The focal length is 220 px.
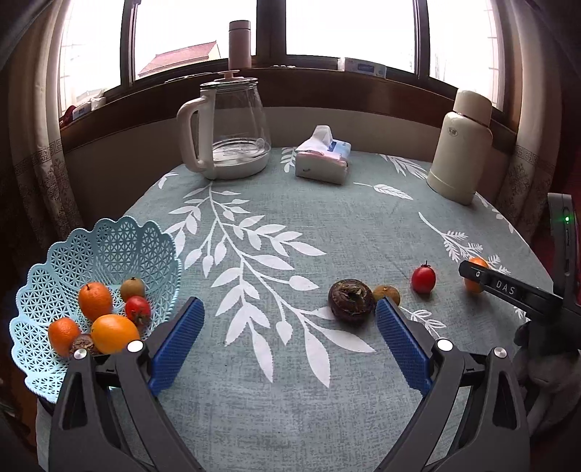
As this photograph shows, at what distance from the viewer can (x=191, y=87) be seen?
47.4 cm

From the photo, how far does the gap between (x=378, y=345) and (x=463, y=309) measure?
0.120 metres

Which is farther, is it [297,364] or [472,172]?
[472,172]

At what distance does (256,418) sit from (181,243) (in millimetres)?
211

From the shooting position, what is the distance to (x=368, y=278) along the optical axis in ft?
0.747

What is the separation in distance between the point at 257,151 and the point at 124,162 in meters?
0.537

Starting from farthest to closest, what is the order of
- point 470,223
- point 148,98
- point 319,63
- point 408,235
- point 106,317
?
1. point 319,63
2. point 148,98
3. point 470,223
4. point 408,235
5. point 106,317

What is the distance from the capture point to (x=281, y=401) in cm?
13.2

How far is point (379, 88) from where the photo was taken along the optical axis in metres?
0.493

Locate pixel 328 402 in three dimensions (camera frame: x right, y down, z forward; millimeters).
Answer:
(29, 120, 130)

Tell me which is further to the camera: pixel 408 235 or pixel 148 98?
pixel 148 98

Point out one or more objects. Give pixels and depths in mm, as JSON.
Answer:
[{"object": "blue basket", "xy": [108, 247], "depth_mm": 205}]

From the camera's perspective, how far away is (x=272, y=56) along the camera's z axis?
54.4 centimetres

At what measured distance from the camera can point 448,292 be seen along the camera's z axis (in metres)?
0.206

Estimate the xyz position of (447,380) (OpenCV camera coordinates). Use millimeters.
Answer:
(51, 46, 47)

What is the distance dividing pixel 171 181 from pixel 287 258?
29.4 centimetres

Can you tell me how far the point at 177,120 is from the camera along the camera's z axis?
290 mm

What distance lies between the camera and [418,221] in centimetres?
30.4
